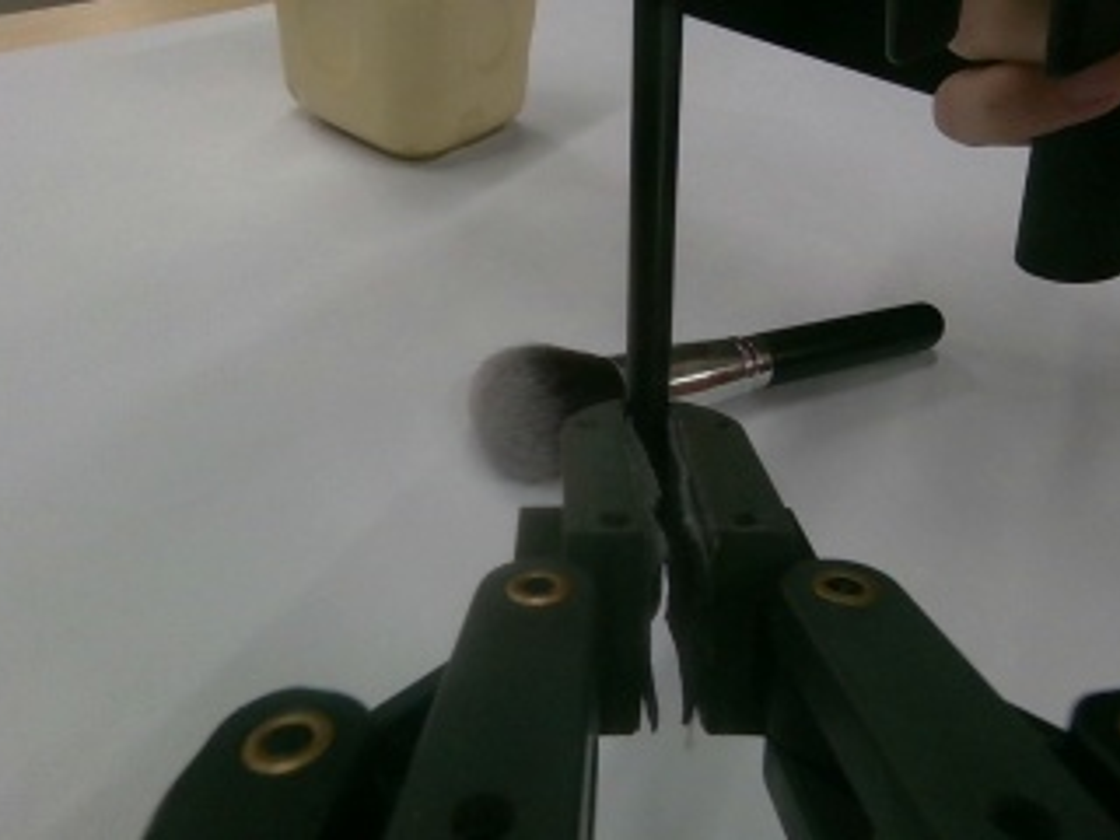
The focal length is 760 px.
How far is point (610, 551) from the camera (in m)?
0.077
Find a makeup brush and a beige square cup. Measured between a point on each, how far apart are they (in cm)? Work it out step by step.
Makeup brush: at (540, 379), depth ≈ 18.2 cm
Beige square cup: at (407, 68), depth ≈ 27.3 cm
Gap across the image ≈ 12.8 cm
Depth gap = 27.3 - 18.2 = 9.1 cm
Straight-line distance = √(gap across the image² + depth gap²) = √(12.8² + 9.1²) = 15.7 cm
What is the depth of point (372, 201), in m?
0.277
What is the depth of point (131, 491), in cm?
17.4
